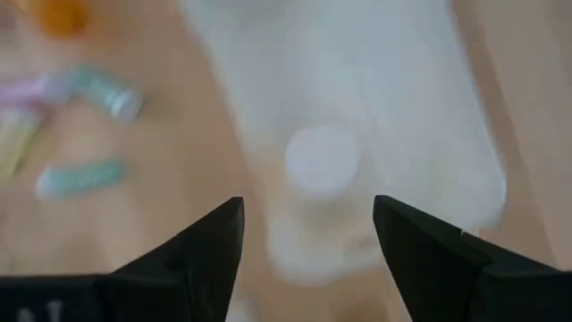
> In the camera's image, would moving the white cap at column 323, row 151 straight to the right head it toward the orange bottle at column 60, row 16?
No.
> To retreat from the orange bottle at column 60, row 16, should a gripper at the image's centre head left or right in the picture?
Right.
